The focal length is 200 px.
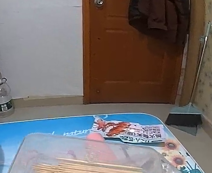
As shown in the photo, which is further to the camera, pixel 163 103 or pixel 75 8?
pixel 163 103

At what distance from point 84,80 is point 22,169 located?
1.598 meters

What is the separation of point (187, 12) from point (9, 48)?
4.835 feet

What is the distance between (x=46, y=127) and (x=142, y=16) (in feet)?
4.184

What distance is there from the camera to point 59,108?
1.674 meters

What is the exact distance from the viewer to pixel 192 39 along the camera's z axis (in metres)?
1.529

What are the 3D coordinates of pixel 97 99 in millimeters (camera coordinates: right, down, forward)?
(-73, 115, 1763)

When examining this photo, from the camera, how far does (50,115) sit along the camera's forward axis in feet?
5.058

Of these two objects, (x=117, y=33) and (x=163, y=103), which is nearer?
(x=117, y=33)

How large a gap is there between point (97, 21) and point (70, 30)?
23.1cm

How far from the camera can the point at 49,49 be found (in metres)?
1.553

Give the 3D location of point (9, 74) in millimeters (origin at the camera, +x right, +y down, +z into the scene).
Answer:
(-836, -137, 1563)

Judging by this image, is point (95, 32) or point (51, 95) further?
point (51, 95)

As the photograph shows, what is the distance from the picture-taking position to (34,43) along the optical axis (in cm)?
151.2

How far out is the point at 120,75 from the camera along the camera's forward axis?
1713mm

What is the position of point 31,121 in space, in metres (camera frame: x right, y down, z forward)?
(-0.176, 0.078, 0.430)

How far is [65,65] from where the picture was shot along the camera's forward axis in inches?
64.03

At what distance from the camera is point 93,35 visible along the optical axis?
1.563 m

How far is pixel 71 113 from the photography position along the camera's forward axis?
1594mm

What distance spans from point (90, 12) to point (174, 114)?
103.3 cm

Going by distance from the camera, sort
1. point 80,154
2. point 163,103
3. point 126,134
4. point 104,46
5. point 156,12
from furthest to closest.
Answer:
point 163,103, point 104,46, point 156,12, point 126,134, point 80,154

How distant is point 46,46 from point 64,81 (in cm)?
35.4

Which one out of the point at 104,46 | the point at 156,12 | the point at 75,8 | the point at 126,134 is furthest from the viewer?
the point at 104,46
